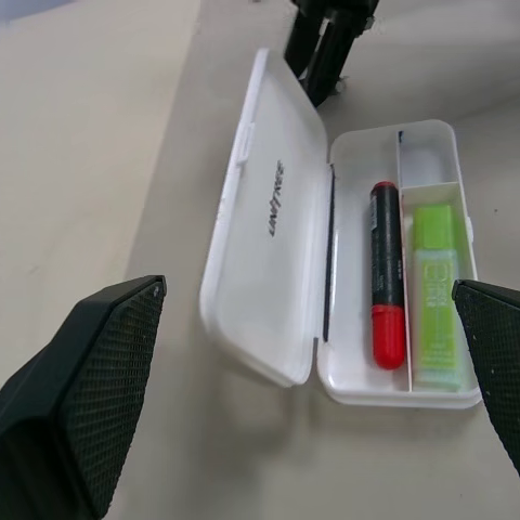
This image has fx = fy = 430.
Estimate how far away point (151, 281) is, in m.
0.10
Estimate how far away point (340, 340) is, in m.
0.25
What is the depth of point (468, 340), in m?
0.10
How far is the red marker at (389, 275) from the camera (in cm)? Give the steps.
Real size ≈ 1.7 cm
Opposite edges: (372, 275), (402, 275)
Size in pixels = 402 - 372 = 30 px
Depth = focal length × real size / size in pixels = 430 × 1.7 / 30 = 24.4 cm
